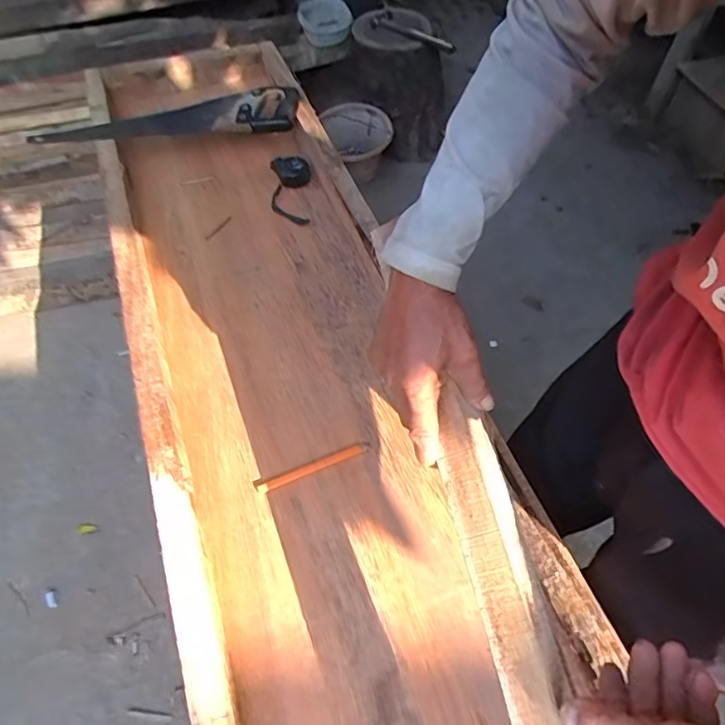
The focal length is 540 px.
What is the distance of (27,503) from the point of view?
1198mm

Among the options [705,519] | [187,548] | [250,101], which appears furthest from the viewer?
[250,101]

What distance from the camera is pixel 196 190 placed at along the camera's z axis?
3.273ft

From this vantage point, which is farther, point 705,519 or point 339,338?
point 339,338

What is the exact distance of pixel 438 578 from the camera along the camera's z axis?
619mm

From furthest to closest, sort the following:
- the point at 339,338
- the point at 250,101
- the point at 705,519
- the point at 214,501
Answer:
the point at 250,101 → the point at 339,338 → the point at 214,501 → the point at 705,519

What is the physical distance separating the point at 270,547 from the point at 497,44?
1.829 feet

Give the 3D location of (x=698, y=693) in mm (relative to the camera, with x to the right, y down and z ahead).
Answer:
(235, 231, 375)

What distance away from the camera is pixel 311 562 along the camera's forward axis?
24.80 inches

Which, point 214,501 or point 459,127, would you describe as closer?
point 459,127

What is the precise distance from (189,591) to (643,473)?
460 millimetres

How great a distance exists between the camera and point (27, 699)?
98.1 cm

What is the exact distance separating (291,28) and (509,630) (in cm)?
219.5

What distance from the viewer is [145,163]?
97.5 cm

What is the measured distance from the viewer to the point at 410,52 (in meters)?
1.68

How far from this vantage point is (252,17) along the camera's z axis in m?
1.89

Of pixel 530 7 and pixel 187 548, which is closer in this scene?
pixel 530 7

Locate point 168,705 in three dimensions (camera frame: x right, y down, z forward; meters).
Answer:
(-0.351, 0.621, 0.970)

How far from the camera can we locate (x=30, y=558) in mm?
1132

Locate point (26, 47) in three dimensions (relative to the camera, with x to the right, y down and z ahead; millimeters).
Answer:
(-1117, -1048, 1784)

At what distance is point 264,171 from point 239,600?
0.74 meters

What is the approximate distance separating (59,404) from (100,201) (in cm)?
58.4

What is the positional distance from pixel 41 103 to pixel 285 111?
3.583 feet
